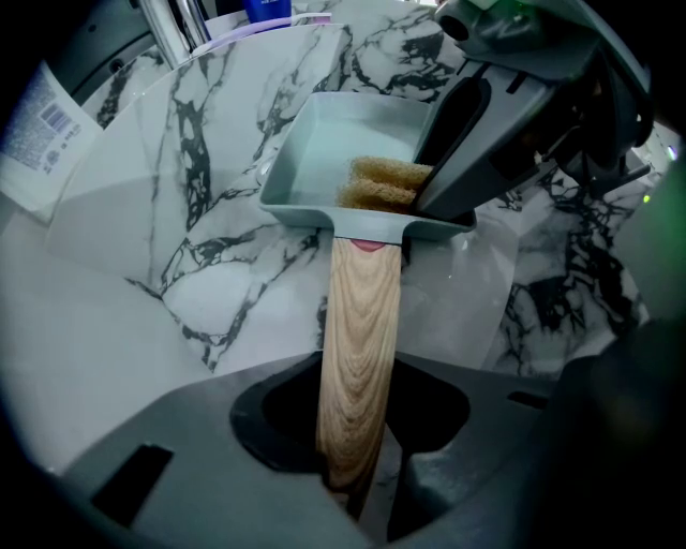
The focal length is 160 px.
Question: depth from camera for pixel (x=492, y=246)
Answer in inches.
Answer: around 5.2 in

Question: Where in the image do you see the wooden handle, and how far from the camera (in inches)?
Answer: (x=359, y=344), 2.9 in

